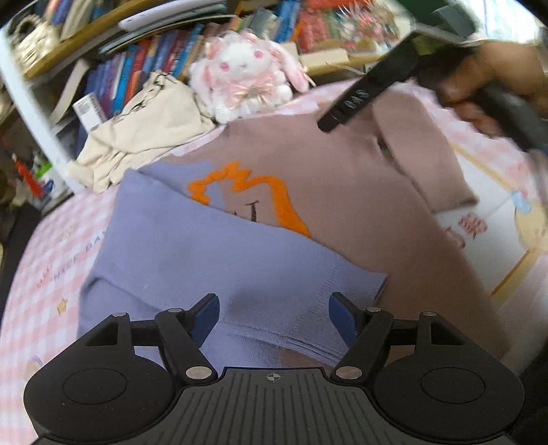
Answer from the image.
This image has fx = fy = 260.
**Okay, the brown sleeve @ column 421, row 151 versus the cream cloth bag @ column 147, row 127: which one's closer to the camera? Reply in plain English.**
Of the brown sleeve @ column 421, row 151 and the cream cloth bag @ column 147, row 127, the shallower in depth is the brown sleeve.

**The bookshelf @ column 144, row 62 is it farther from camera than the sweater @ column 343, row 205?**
yes

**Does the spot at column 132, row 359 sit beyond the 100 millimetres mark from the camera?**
no

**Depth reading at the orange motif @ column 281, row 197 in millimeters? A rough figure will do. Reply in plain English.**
From where the picture was taken, the orange motif @ column 281, row 197 is about 263 millimetres away.

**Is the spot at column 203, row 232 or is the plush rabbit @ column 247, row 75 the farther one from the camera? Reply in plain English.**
Seen from the camera, of the spot at column 203, row 232 and the plush rabbit @ column 247, row 75 the further one is the plush rabbit @ column 247, row 75.

